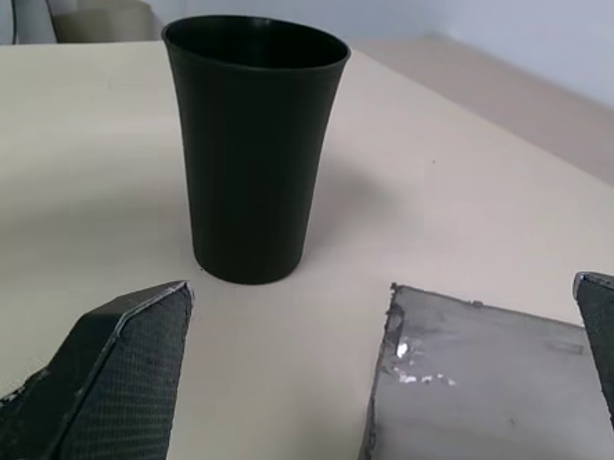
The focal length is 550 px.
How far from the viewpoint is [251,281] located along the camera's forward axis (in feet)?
0.902

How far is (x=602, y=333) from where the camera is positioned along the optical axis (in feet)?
0.299

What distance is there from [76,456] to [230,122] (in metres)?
0.181

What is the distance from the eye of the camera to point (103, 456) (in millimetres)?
64

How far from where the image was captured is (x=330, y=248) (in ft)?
1.008

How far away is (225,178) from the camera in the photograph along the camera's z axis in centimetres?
24.4

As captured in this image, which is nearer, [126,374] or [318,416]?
[126,374]

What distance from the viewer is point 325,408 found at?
199mm

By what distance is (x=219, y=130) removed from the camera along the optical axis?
0.230m

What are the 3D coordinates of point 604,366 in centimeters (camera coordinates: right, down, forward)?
(5.1, 2.3, 8.9)

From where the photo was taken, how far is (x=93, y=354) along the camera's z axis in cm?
6.7

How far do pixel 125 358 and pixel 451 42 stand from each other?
2.651ft

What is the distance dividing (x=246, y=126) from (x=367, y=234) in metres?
0.122

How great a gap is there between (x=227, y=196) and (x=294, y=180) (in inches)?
1.23

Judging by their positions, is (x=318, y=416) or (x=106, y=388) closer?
(x=106, y=388)

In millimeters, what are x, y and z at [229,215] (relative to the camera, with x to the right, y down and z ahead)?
(-36, -6, 255)

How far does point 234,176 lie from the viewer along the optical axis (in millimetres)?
242

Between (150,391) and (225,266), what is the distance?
0.634ft

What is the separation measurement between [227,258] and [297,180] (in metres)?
0.052

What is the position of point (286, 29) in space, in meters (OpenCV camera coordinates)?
(-0.010, -0.097, 0.272)
